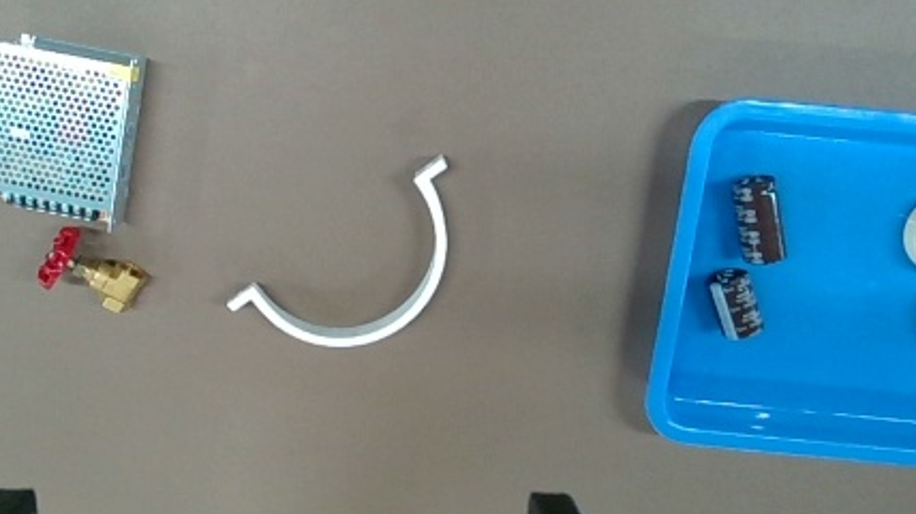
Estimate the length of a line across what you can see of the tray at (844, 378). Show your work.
Physical size: about 26.4 cm
Edges: (827, 457), (859, 109)
Apparent size = sqrt((859 - 827)^2 + (457 - 109)^2) = 349 px
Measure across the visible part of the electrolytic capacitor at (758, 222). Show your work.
Physical size: about 6.5 cm
Edges: (752, 176), (764, 262)
Apparent size = sqrt((764 - 752)^2 + (262 - 176)^2) = 87 px
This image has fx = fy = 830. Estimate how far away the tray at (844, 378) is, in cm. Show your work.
Depth = focal length * physical size / apparent size = 830 * 26.4 / 349 = 62.8 cm
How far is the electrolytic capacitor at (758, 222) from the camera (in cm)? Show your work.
Depth = focal length * physical size / apparent size = 830 * 6.5 / 87 = 62.0 cm
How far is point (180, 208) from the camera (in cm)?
64.9
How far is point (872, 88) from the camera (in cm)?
60.2
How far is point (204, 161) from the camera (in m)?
0.640
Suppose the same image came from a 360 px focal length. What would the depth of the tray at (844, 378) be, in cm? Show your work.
Depth = focal length * physical size / apparent size = 360 * 26.4 / 349 = 27.2 cm
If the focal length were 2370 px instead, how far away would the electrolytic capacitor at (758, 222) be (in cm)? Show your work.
Depth = focal length * physical size / apparent size = 2370 * 6.5 / 87 = 177.1 cm
